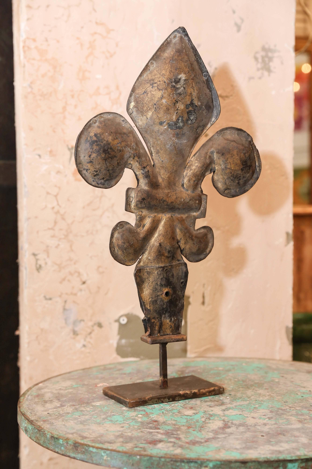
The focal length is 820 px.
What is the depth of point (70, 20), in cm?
158.1
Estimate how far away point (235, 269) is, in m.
1.70
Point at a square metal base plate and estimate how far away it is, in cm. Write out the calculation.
Location: (162, 393)
Edges: (104, 395), (222, 387)
Size in the image = √((222 − 104)² + (395 − 387)²) = 118 px
Actual size ≈ 17.5 cm
Depth = focal length × actual size / size in the image = 820 × 17.5 / 118 = 121.6 cm
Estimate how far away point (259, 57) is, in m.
1.69
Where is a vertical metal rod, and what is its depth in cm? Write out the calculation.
Location: (163, 365)
Edges: (162, 344), (163, 387)
Size in the image = √((163 − 162)² + (387 − 344)²) = 43 px
Actual size ≈ 6.5 cm
Depth = focal length × actual size / size in the image = 820 × 6.5 / 43 = 124.0 cm
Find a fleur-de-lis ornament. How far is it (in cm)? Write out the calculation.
Location: (166, 175)
Edges: (156, 342), (175, 30)
Size in the image = √((175 − 156)² + (342 − 30)²) = 313 px
Actual size ≈ 46.7 cm
Depth = focal length × actual size / size in the image = 820 × 46.7 / 313 = 122.3 cm
